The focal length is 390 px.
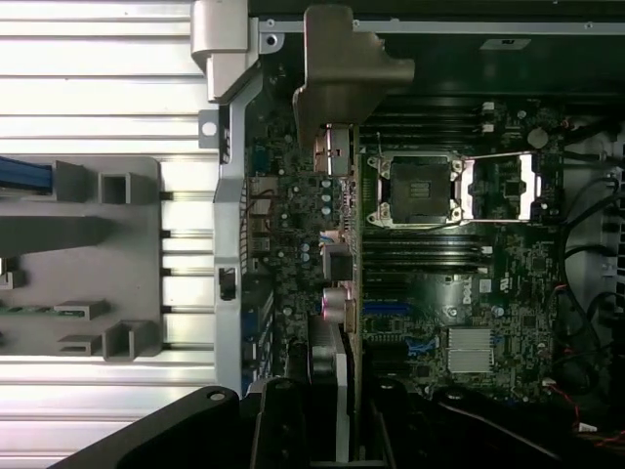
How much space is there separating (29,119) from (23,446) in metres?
0.348

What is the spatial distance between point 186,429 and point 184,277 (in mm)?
330

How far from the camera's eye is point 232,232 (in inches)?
9.06

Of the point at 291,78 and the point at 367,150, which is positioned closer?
the point at 291,78

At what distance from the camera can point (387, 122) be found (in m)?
0.372

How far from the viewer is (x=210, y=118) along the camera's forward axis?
24.2 centimetres

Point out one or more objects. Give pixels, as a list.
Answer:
- gpu (355,293)

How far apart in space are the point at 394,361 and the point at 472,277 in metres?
0.114

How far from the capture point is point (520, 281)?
380 mm

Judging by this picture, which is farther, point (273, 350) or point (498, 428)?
point (273, 350)

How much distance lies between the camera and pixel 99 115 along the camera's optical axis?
15.50 inches

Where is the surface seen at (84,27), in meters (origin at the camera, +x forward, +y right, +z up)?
(0.390, -0.233, 0.217)

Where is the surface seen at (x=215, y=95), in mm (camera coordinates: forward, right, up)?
(230, -58, 86)

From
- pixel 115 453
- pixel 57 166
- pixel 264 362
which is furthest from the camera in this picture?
pixel 57 166

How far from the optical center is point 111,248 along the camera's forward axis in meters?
0.395

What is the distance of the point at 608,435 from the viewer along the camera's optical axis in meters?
0.371

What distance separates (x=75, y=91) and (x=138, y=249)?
0.176 meters

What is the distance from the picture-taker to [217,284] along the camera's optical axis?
0.764 feet
